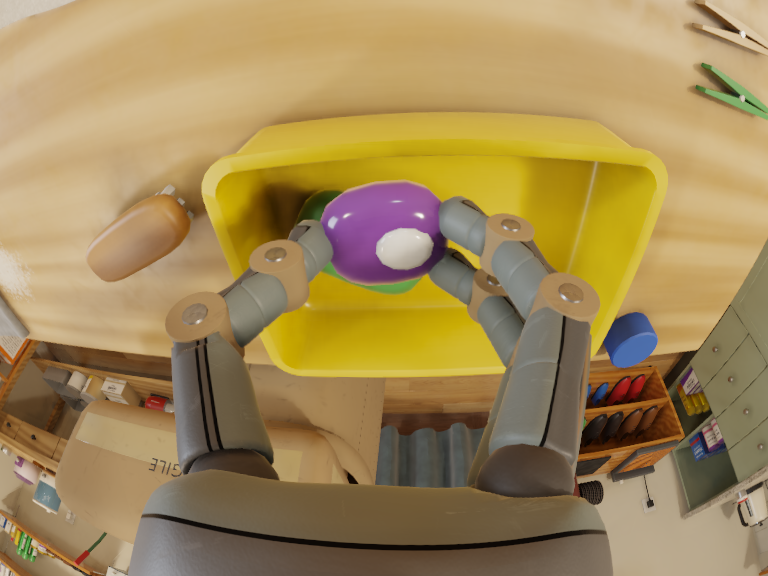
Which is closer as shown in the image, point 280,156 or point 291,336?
point 280,156

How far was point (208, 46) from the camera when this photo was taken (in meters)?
0.145

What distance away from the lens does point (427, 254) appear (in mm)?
109

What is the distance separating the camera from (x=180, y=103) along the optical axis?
0.166 m

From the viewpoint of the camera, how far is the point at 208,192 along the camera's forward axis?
141 mm

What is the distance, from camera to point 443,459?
1641mm

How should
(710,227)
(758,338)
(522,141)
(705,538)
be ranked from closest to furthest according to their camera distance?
1. (522,141)
2. (710,227)
3. (758,338)
4. (705,538)

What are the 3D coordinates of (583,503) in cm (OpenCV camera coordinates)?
(2.7, 3.0, 3.9)

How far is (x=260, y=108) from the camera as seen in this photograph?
171mm

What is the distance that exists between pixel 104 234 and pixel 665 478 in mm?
2458

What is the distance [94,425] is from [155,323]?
128 mm

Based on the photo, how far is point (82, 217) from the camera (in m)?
0.217

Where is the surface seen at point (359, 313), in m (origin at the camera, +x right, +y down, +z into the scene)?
(-0.017, 0.018, 0.258)

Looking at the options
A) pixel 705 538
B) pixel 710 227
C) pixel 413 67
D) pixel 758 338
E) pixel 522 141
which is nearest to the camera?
pixel 522 141

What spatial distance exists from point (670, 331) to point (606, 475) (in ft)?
6.066

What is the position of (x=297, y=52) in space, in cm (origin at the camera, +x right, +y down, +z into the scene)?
(-4.3, -11.7, 15.1)

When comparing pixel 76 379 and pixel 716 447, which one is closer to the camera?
pixel 716 447

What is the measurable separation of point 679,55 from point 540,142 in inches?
5.19

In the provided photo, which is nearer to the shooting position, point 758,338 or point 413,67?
point 413,67

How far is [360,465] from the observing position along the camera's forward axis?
1.149ft

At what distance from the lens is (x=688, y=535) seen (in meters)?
1.152

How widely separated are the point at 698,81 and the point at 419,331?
0.247 m

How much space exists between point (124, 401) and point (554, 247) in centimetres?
212.3
